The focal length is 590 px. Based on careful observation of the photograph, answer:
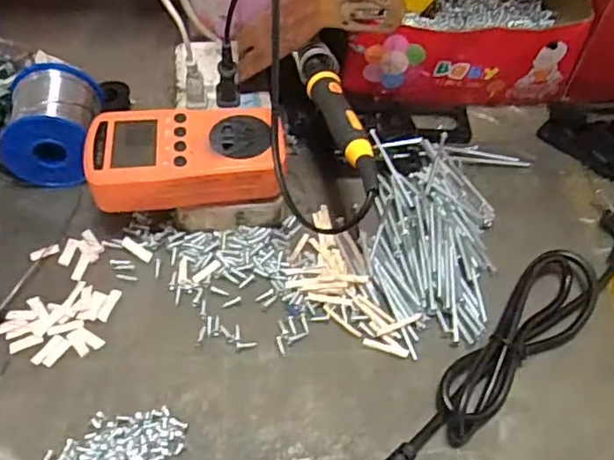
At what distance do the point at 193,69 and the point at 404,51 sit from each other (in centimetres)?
16.8

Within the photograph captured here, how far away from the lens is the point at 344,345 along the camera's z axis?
0.382m

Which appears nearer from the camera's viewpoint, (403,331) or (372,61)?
(403,331)

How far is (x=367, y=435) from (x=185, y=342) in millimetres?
128

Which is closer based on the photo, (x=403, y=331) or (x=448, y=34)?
(x=403, y=331)

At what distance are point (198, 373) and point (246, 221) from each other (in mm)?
110

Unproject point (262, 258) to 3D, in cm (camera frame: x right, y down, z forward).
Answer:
(-3.1, 2.0, 41.5)

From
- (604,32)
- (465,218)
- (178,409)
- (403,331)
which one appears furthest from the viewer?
(604,32)

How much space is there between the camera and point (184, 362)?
0.371 m

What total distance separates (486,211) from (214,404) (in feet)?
0.792

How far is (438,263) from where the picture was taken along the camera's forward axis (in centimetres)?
41.7

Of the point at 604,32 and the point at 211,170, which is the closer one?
the point at 211,170

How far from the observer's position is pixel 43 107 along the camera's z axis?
429mm

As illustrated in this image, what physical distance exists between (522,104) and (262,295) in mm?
308

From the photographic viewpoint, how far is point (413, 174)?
46.7cm

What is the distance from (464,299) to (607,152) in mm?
210

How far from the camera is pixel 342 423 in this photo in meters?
0.352

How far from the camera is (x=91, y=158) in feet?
1.263

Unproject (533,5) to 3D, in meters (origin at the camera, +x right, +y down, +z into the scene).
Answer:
(0.219, -0.217, 0.572)

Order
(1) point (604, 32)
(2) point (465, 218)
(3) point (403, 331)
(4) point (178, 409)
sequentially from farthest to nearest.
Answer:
1. (1) point (604, 32)
2. (2) point (465, 218)
3. (3) point (403, 331)
4. (4) point (178, 409)

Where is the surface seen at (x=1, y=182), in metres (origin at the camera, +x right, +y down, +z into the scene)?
(-0.230, -0.035, 0.453)

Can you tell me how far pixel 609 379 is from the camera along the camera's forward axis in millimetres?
380

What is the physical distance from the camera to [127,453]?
0.331 metres
